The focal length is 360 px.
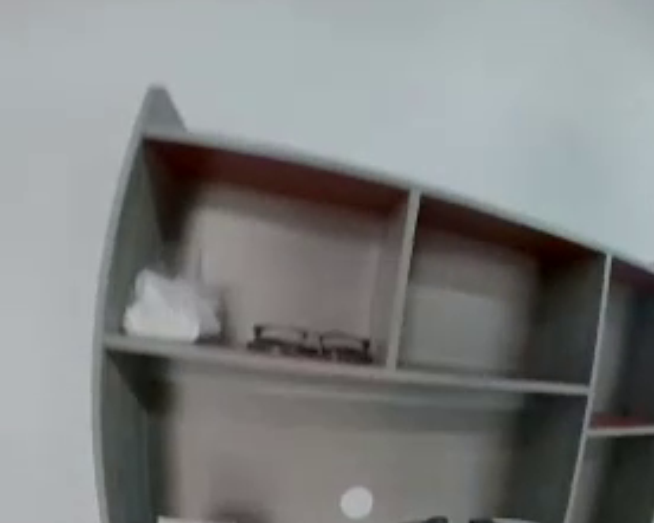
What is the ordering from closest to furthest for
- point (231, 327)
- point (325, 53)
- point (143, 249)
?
point (143, 249) < point (231, 327) < point (325, 53)

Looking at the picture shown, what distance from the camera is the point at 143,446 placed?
0.439 metres

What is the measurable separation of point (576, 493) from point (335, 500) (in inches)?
19.23

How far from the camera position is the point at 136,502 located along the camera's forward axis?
15.60 inches

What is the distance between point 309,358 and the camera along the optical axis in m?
0.388

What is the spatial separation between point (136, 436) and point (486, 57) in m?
0.796

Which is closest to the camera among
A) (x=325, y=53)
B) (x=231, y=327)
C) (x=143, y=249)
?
(x=143, y=249)

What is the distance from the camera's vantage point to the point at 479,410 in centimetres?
49.8

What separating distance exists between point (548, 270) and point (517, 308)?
3.64 inches

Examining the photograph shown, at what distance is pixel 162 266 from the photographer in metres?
0.491

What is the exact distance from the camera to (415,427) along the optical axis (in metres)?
0.489

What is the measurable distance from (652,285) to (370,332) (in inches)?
21.21

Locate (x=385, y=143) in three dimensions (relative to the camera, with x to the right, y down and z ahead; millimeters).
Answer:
(81, -181, 550)

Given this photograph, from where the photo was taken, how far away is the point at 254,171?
1.488ft

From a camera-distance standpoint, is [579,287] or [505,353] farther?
[505,353]

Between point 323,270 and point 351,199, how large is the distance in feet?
0.345

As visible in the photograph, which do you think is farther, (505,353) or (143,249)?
(505,353)

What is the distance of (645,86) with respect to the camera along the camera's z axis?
63.6cm

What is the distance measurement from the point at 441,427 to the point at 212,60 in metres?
0.659

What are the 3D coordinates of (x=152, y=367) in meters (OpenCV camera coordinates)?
(-0.237, 0.130, 0.473)

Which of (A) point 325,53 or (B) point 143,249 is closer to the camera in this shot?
(B) point 143,249

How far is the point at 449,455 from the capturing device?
483 mm

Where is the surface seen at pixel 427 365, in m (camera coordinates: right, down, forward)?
(0.146, 0.154, 0.505)
